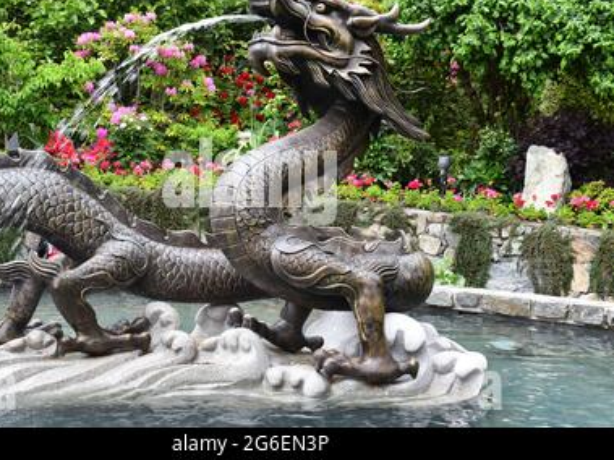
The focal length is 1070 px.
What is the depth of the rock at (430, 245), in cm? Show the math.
Endpoints: (419, 244), (441, 244)
True span ≈ 20.3 cm
Apparent span = 441 − 419 = 22 px
Depth = focal length × true span / apparent span = 1070 × 20.3 / 22 = 987.3 cm
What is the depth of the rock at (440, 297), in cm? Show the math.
Endpoints: (425, 300), (452, 300)
True span ≈ 20.6 cm
Apparent span = 452 − 425 = 27 px
Depth = focal length × true span / apparent span = 1070 × 20.6 / 27 = 816.4 cm
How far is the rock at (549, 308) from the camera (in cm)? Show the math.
Endpoints: (531, 306), (568, 309)
True span ≈ 26.5 cm
Apparent span = √((568 − 531)² + (309 − 306)²) = 37 px
Depth = focal length × true span / apparent span = 1070 × 26.5 / 37 = 766.4 cm
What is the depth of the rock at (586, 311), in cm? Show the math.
Endpoints: (569, 310), (609, 313)
True span ≈ 28.7 cm
Apparent span = √((609 − 569)² + (313 − 310)²) = 40 px
Depth = focal length × true span / apparent span = 1070 × 28.7 / 40 = 767.7 cm
